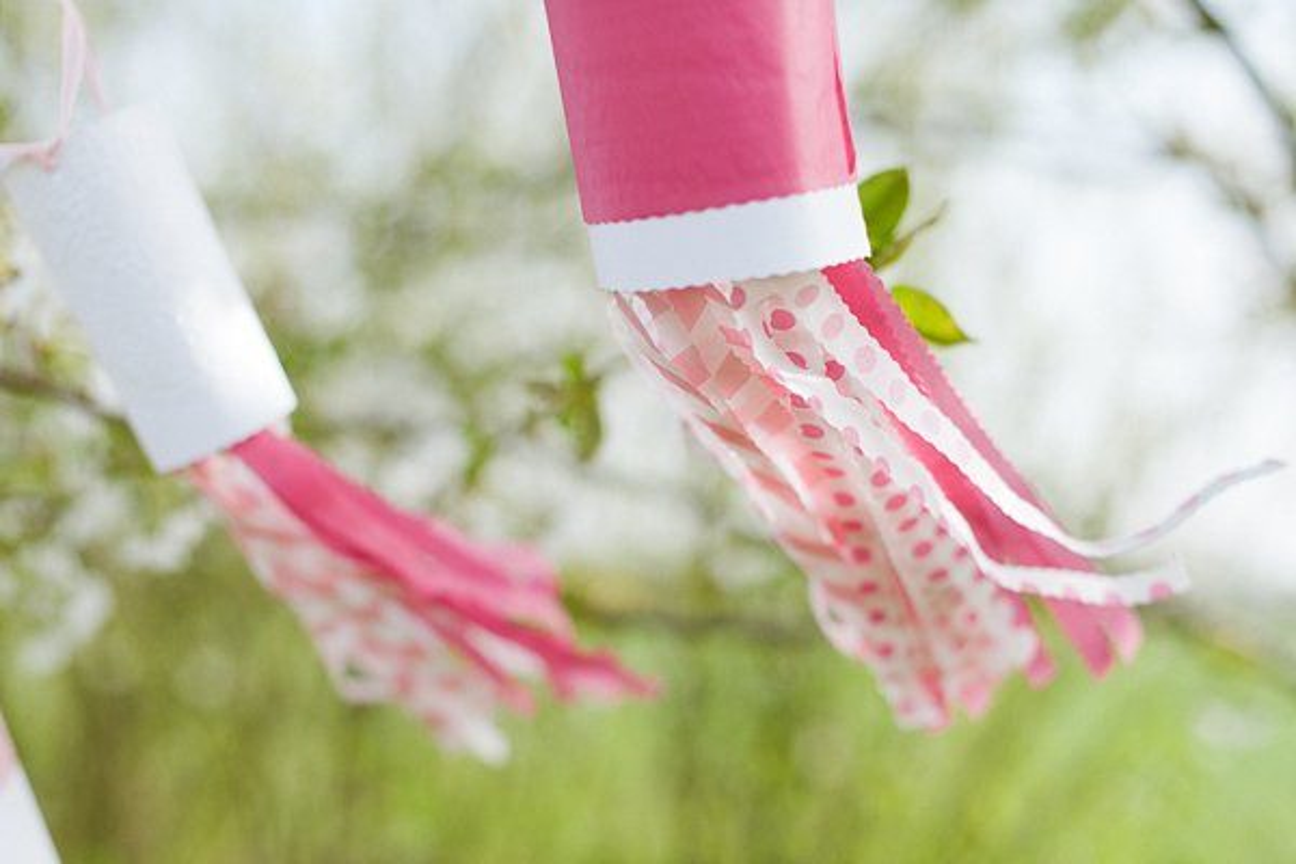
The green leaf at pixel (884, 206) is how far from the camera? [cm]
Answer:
It's roughly 86.2 centimetres from the lens.
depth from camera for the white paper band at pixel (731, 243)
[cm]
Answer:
The depth is 75.9 centimetres.
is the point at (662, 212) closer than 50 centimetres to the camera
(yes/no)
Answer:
no
